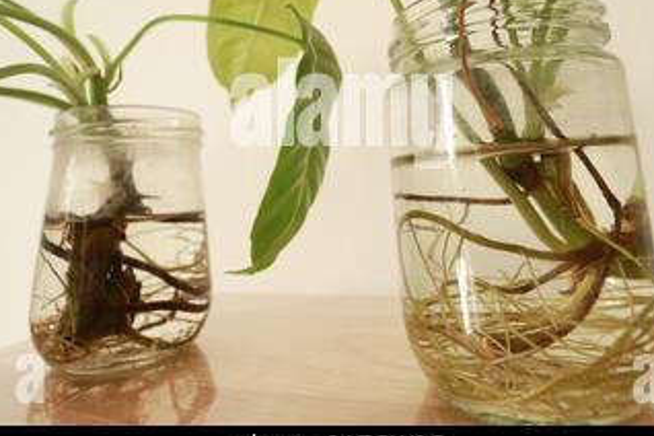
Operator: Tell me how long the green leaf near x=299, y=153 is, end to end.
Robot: That's around 3.1 inches.
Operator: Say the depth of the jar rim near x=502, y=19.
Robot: The depth is 8.4 inches.
